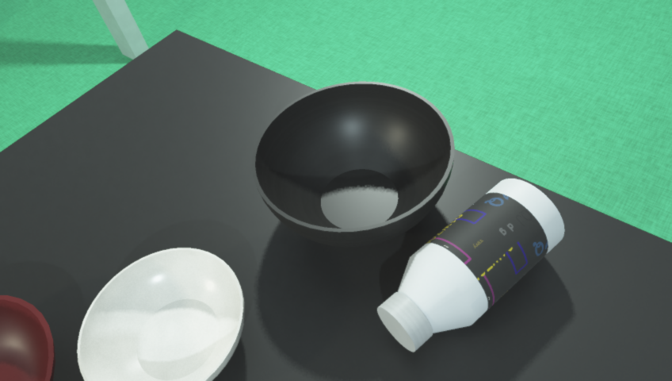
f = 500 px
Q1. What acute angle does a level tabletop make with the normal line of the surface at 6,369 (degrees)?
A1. 90°.

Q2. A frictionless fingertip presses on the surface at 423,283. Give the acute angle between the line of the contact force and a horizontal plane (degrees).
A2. 61°.

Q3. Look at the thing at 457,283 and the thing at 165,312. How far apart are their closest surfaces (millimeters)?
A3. 77 mm.

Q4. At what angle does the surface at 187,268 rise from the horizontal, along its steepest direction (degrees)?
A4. 49°.

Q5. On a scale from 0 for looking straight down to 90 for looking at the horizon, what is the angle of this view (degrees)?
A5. 39°.

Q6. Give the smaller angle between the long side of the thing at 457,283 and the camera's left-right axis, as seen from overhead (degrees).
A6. 39°.

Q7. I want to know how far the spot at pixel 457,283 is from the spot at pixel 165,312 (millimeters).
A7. 187 mm.

